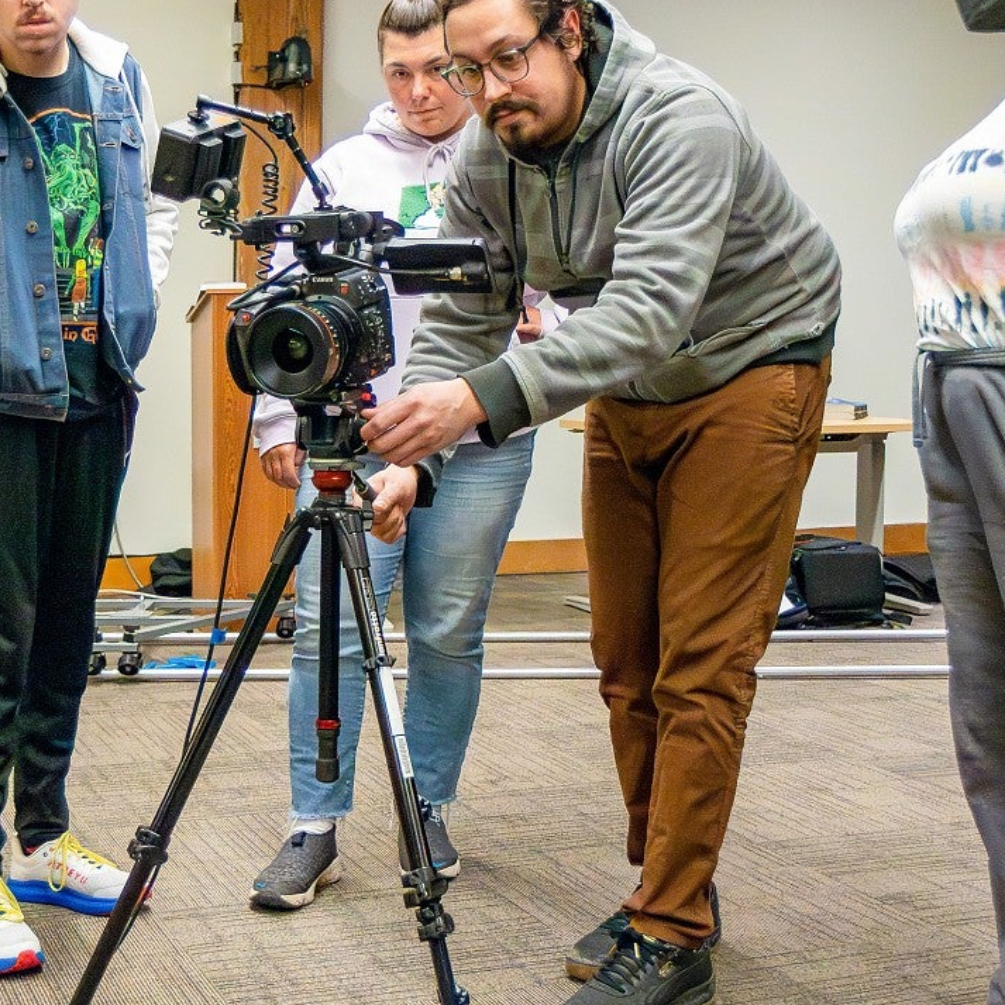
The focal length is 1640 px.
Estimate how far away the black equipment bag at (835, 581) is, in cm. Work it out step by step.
Edges: (785, 590), (885, 590)
Real span ≈ 31.0 cm
Span in the image = 885 - 785 = 100 px
Depth = focal length · real span / span in the image = 1640 · 31.0 / 100 = 508.4 cm
